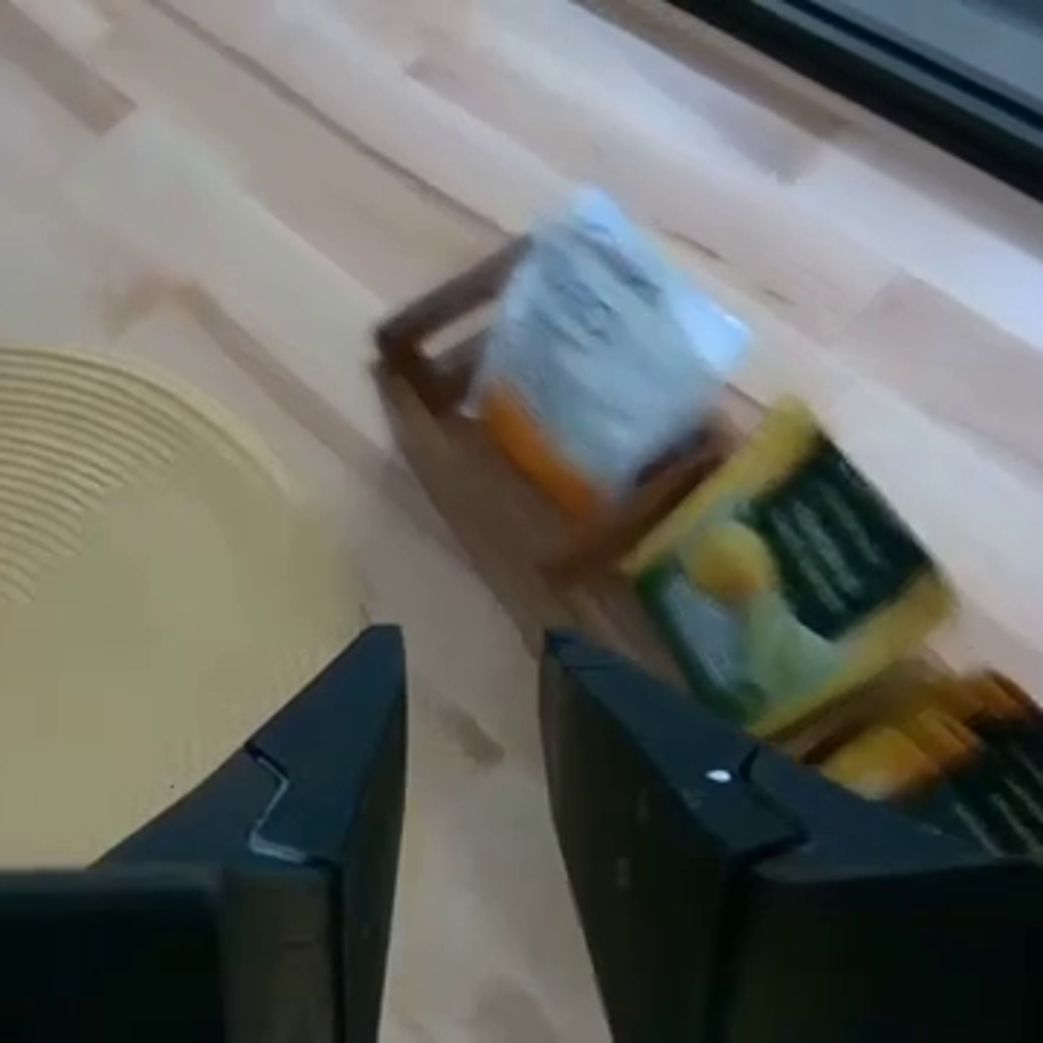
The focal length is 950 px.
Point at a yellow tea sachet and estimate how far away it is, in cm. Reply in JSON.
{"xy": [795, 592], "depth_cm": 24.2}
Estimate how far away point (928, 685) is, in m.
0.211
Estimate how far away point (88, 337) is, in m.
0.376
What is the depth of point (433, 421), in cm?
29.5
